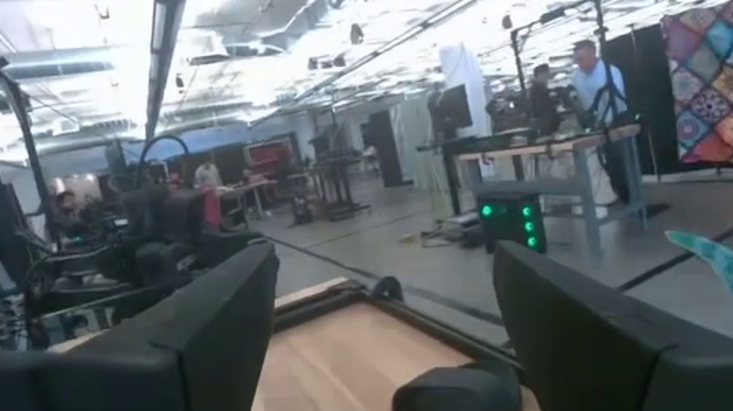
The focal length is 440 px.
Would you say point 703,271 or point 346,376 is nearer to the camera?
point 346,376

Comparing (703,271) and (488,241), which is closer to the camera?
(703,271)

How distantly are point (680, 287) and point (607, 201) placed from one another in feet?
4.647

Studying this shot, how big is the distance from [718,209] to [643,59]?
1449 mm

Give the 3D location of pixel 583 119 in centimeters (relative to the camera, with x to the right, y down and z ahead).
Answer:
(182.7, -73.0, 379.0)

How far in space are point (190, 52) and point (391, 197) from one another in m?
3.085

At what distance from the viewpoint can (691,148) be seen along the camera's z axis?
3.871 m

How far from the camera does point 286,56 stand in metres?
5.652

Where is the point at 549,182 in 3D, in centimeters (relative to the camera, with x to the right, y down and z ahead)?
(155.9, -20.2, 385.8)

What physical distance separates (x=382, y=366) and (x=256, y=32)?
5698mm

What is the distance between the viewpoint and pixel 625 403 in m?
0.067

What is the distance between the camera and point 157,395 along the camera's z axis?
51mm

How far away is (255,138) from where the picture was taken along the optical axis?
559.8cm

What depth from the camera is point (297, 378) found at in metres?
0.605

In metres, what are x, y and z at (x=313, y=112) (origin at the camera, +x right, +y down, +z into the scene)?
(-0.691, -1.213, 5.749)

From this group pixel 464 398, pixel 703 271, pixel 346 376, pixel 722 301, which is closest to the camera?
pixel 464 398

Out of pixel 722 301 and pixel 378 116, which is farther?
pixel 378 116

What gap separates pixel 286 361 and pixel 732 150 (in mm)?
4333

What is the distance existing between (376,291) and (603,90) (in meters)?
3.730

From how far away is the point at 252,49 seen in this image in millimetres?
5563

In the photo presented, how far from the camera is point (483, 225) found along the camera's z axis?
4106mm

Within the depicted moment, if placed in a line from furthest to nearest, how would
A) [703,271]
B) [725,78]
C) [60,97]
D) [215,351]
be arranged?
[60,97] > [725,78] > [703,271] > [215,351]

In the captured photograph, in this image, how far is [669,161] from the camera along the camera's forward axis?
13.232 feet
